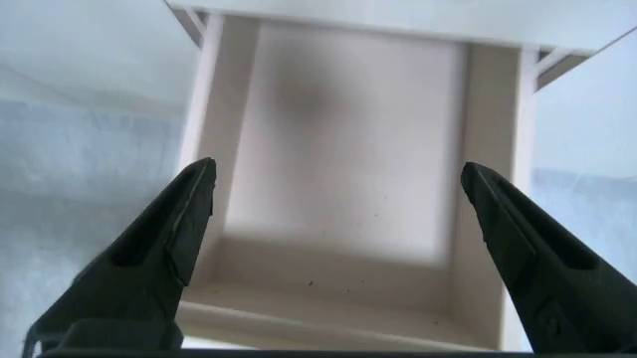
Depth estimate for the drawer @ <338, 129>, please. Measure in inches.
Around 18.6 inches.

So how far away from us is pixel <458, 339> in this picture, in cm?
It's about 33.2 centimeters away.

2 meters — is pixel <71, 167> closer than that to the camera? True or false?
true

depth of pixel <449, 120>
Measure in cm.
It's 47.0 centimeters away.

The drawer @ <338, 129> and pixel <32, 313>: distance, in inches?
I get 37.5 inches.

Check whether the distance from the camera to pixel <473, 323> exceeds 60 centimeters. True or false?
false

